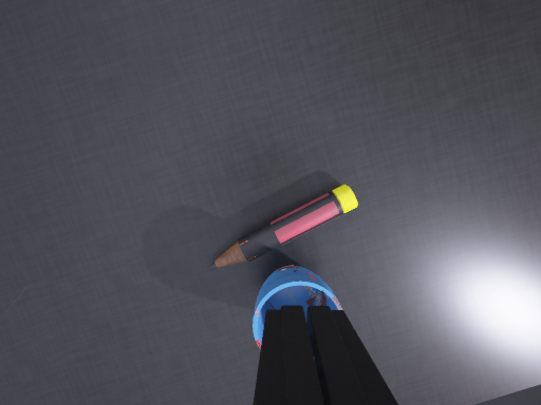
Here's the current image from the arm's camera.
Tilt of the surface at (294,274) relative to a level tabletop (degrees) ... 86 degrees
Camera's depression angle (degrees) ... 82 degrees
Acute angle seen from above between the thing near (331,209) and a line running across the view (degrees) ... 27 degrees
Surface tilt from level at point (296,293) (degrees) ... 0 degrees
